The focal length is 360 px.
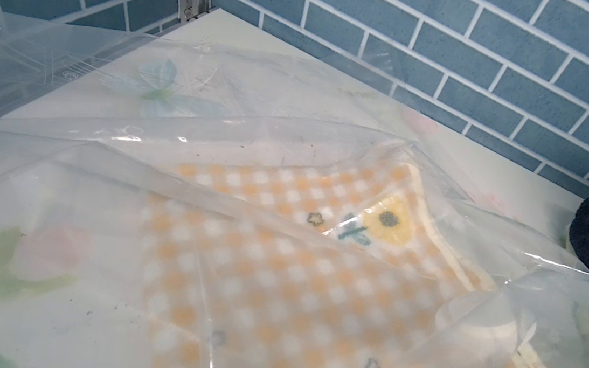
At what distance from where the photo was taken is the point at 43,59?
40.7cm

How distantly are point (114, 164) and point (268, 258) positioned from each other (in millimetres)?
143

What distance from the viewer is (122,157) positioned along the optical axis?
1.058ft

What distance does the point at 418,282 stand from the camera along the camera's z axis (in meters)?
0.266

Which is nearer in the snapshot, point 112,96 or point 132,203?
point 132,203

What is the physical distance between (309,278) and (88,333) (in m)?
0.136

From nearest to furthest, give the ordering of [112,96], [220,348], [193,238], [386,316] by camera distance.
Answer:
[220,348]
[386,316]
[193,238]
[112,96]

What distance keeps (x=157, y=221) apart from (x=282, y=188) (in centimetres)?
10.4

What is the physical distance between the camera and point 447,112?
523mm

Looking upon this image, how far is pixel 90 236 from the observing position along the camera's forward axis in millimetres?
263

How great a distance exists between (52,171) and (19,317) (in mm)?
113

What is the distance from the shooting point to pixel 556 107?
458 millimetres

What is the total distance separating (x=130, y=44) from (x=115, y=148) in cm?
16.8

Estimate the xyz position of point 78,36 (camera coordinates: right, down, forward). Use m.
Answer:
(-0.217, -0.136, 0.448)

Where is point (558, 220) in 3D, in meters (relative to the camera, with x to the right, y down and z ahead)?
(0.335, 0.041, 0.416)

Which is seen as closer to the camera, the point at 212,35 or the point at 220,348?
the point at 220,348

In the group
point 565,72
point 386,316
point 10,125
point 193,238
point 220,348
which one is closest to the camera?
point 220,348

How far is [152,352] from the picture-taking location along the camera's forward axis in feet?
0.702

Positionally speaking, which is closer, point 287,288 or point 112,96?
point 287,288

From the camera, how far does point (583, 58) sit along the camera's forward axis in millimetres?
424

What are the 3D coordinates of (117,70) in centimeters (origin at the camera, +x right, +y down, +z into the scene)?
(-16.8, -9.8, 41.2)

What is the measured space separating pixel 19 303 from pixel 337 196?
228mm

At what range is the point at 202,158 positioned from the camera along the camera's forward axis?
341 mm
